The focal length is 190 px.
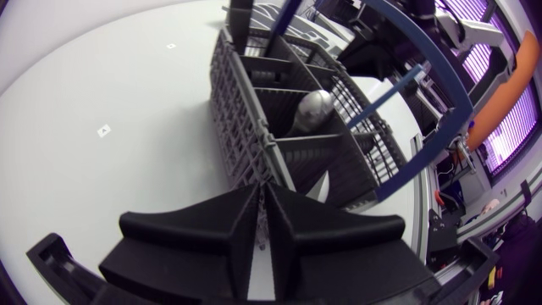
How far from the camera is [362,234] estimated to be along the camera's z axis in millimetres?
40

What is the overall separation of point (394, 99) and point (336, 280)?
2.571 feet

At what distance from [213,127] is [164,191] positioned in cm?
10.8

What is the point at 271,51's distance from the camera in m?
0.245

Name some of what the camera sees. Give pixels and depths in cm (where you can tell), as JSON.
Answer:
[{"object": "grey cutlery basket", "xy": [241, 110]}, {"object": "spoon", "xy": [315, 110], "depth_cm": 17.5}]

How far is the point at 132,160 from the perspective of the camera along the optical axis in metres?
0.183

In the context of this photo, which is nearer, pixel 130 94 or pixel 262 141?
pixel 262 141

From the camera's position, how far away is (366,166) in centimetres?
16.4

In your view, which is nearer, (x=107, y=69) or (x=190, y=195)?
(x=190, y=195)

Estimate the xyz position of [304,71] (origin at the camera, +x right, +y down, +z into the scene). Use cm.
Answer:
(4.8, -7.7, 20.8)

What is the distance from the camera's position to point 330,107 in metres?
0.177

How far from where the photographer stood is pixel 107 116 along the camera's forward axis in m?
0.198

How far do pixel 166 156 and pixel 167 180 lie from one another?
30 mm

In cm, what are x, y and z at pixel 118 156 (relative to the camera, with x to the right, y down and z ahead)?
(-17.0, 2.1, 17.8)

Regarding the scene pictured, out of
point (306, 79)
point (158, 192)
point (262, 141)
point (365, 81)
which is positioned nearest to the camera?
point (262, 141)

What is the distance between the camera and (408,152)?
41.6 cm

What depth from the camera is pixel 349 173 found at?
17.7cm

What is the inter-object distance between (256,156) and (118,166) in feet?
0.537
